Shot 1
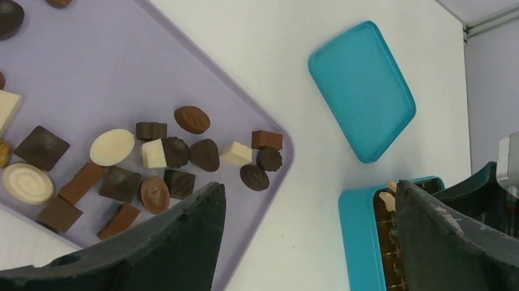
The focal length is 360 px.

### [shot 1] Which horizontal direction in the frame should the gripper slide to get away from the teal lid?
left

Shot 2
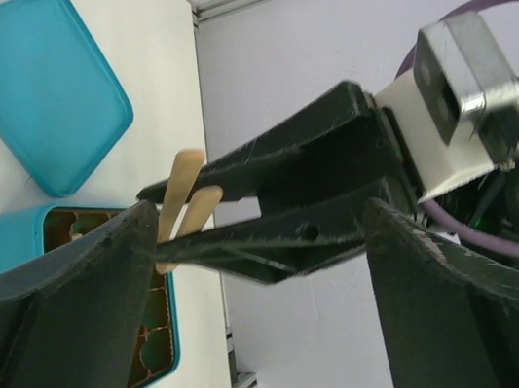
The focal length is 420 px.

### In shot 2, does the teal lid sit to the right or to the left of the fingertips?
left

